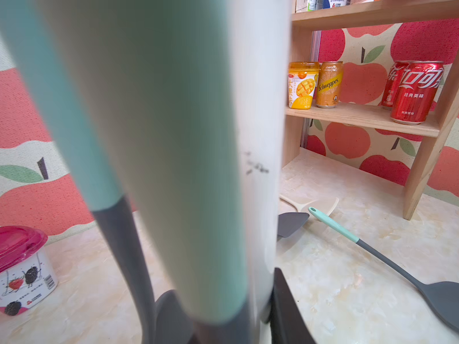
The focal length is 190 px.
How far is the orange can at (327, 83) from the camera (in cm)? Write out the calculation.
Real size ~ 6.1 cm
Endpoints: (318, 82), (340, 85)
Apparent size = sqrt((340 - 318)**2 + (85 - 82)**2) = 22 px
Depth = focal length * real size / apparent size = 190 * 6.1 / 22 = 52.7 cm
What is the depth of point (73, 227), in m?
0.455
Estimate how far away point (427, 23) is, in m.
0.515
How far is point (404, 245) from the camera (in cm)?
41.2
